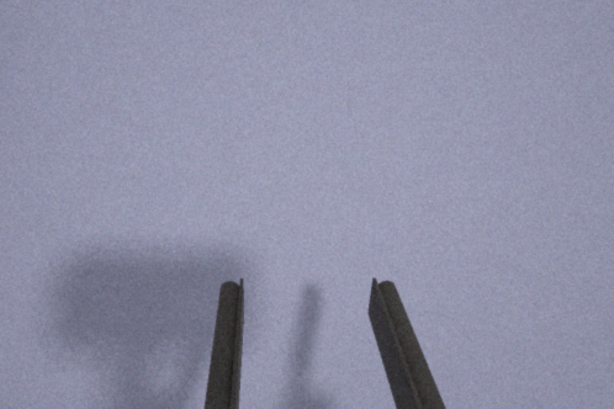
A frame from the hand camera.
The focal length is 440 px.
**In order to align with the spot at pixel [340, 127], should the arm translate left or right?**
Right

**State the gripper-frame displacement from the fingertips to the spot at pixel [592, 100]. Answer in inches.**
Right: 4.5 inches, then up: 0.9 inches, then forward: 3.2 inches

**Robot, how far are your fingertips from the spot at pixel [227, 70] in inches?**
3.9 inches

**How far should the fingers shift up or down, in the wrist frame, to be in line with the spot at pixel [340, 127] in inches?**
Up: 0.6 inches

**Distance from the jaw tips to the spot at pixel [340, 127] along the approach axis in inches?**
3.0 inches

